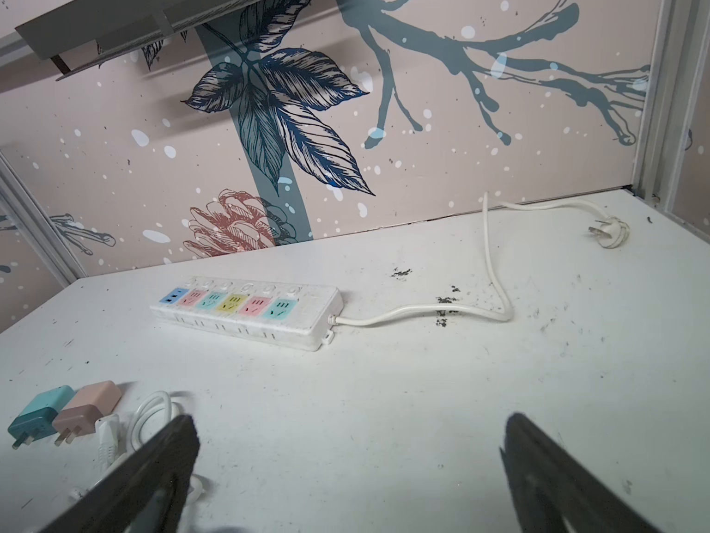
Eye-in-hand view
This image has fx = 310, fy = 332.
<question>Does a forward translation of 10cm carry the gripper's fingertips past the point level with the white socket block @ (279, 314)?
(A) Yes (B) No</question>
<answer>(B)</answer>
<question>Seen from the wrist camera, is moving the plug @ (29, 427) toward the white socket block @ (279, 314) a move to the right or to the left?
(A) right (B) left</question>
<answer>(A)</answer>
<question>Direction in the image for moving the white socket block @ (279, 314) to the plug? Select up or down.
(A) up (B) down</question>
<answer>(B)</answer>
